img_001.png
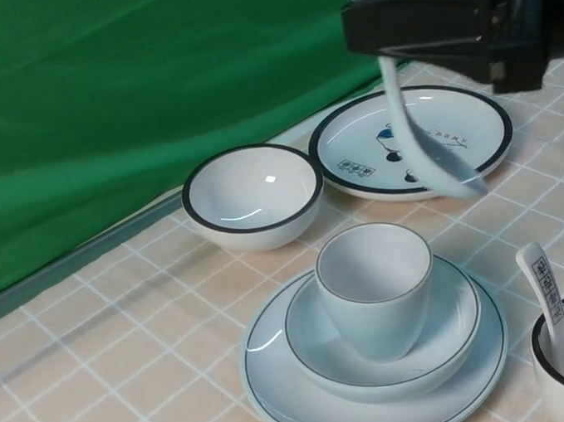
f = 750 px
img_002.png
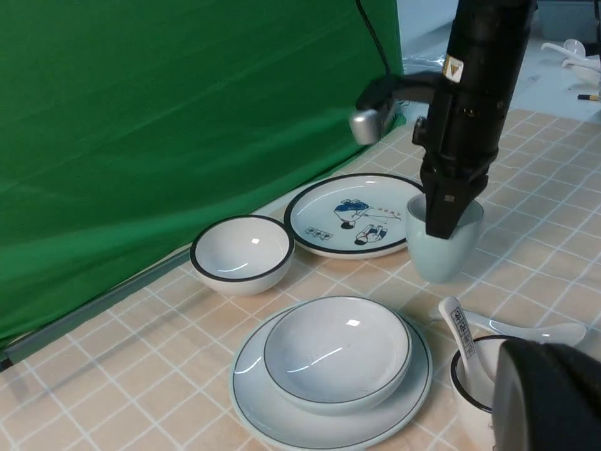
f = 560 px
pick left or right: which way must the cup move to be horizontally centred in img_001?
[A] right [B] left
B

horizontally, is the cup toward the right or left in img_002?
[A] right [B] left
A

